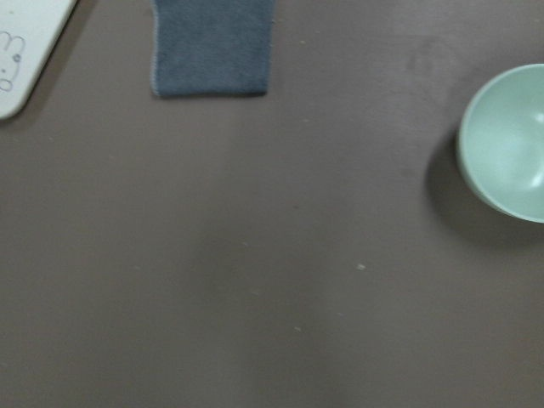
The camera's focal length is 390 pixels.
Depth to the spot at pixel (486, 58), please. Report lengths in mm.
388 millimetres.
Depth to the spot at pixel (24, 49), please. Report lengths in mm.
442 millimetres.
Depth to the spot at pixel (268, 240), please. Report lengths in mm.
389 millimetres.
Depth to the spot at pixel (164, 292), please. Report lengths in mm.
393 millimetres.
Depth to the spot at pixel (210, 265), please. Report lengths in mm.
392 millimetres.
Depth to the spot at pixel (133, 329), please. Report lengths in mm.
392 millimetres.
